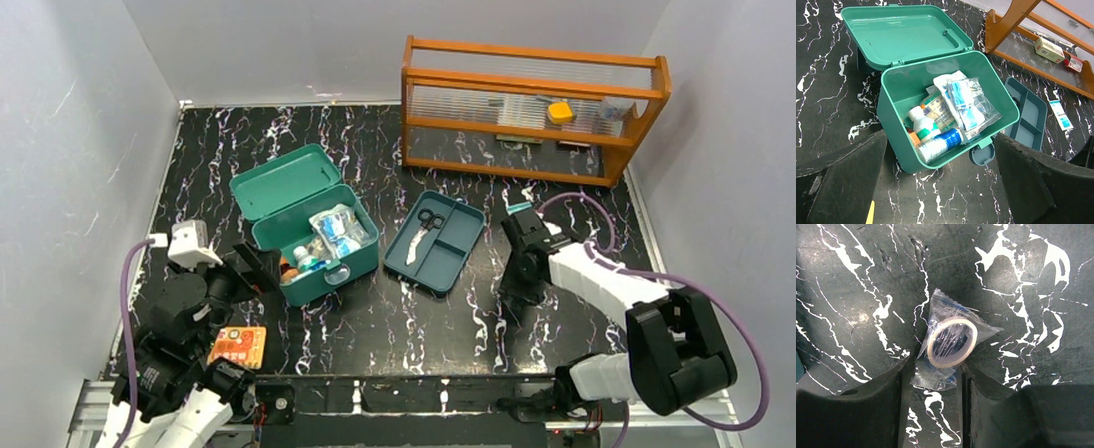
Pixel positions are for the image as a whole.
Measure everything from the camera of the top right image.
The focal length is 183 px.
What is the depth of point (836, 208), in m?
0.081
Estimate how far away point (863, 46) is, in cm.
28.2
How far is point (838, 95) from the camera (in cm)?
34.0
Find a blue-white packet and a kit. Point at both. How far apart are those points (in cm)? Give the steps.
Blue-white packet: pixel (1060, 114), depth ≈ 59.4 cm
Kit: pixel (896, 116), depth ≈ 24.6 cm
Difference across the image ≈ 45.3 cm
Depth difference = 59.4 - 24.6 = 34.8 cm
Distance = √(difference across the image² + depth difference²) = √(45.3² + 34.8²) = 57.1 cm
